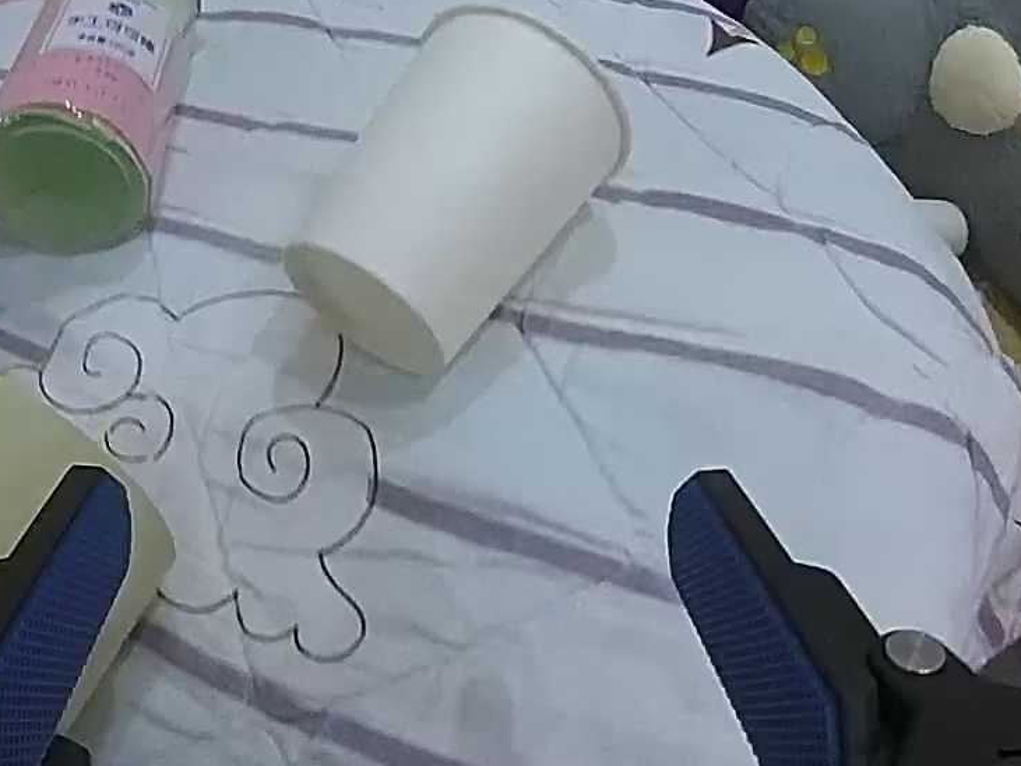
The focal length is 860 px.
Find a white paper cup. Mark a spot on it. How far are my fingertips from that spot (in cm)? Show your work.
Where the fingertips would meet: at (404, 496), depth ≈ 12.9 cm
White paper cup: at (499, 130), depth ≈ 21.9 cm
Ahead = object depth - fingertip depth = 21.9 - 12.9 = 9.0 cm
Right of the fingertips ≈ 2.5 cm
Down from the fingertips ≈ -6.9 cm
Straight-line distance = √(ahead² + right² + down²) = √(9.0² + 2.5² + (-6.9)²) = 11.6 cm
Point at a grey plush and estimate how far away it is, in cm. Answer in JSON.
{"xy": [848, 30], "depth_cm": 65.3}
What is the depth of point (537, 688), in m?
0.169
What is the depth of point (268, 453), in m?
0.224
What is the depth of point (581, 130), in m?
0.223
